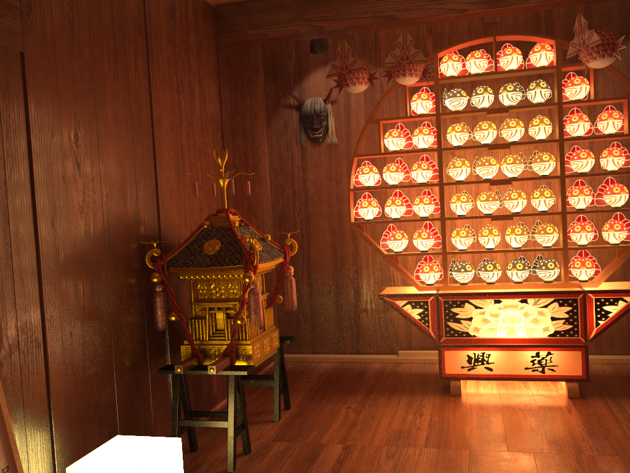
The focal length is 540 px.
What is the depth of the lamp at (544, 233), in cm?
338.5
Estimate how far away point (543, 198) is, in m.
3.312
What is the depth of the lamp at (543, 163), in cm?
336.8
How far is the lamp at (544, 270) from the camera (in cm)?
339.7
